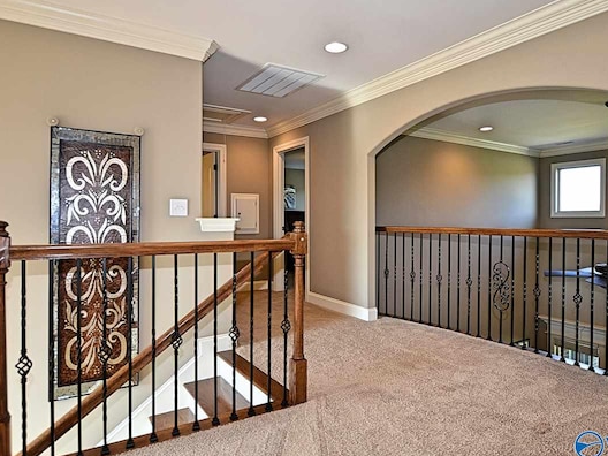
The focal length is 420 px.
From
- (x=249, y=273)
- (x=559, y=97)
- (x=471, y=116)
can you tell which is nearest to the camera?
(x=249, y=273)

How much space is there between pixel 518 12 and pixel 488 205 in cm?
458

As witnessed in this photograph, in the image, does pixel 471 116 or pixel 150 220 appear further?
pixel 471 116

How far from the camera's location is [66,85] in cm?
284

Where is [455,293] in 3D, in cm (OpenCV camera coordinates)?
(234, 100, 638)

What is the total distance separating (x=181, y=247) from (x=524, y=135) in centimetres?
601

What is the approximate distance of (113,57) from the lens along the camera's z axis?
299cm

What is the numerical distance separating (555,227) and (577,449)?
6.63 meters

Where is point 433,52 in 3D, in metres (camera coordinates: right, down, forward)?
(1.04, -1.41, 3.32)

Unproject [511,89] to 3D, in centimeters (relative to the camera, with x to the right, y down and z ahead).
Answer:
(149, -99, 294)

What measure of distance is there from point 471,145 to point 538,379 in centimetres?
466

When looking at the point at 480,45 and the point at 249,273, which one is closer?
the point at 249,273

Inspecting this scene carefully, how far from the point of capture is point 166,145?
3.19m

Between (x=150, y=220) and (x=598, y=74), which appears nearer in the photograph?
(x=598, y=74)

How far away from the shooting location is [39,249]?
1708 millimetres

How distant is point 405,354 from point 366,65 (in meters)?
2.45

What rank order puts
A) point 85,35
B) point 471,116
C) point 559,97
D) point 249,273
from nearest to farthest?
point 249,273 < point 85,35 < point 559,97 < point 471,116

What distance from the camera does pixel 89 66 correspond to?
2913 millimetres

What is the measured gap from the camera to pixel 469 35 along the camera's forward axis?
2996 mm

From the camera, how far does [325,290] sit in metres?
5.09

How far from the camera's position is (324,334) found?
3.85m

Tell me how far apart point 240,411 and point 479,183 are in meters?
5.70

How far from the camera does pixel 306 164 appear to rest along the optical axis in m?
5.31
